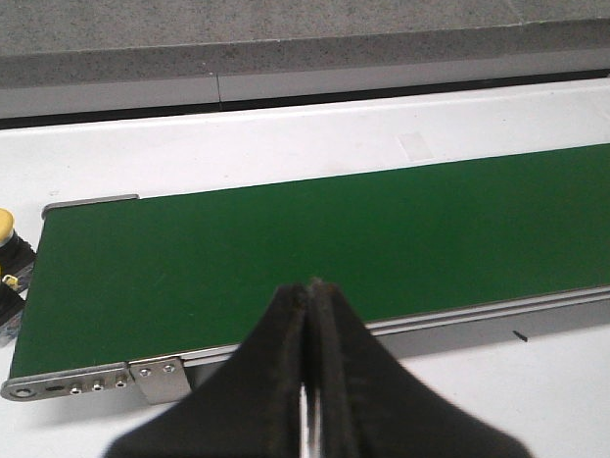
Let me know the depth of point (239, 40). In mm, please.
532 millimetres.
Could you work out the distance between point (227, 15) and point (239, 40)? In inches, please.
2.4 inches.
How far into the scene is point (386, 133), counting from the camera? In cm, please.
58.7 centimetres.
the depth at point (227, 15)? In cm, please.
56.7 centimetres.
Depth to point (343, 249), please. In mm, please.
390 millimetres.
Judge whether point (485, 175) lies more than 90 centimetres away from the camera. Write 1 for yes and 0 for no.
0
